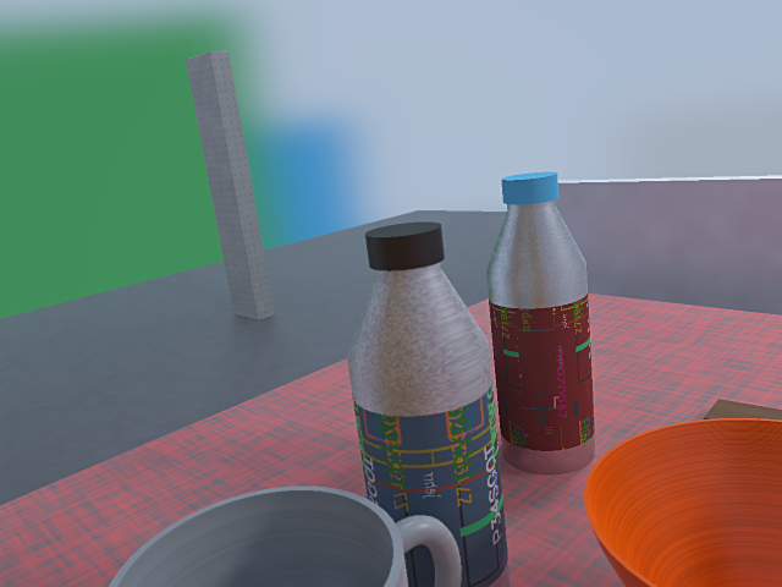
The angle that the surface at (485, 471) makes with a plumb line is 0°.
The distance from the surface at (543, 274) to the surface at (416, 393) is 13.2 cm.
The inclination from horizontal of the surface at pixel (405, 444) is 90°.
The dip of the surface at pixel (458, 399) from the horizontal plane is 90°.
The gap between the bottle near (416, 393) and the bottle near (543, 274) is 7.3 cm.
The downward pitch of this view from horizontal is 15°.
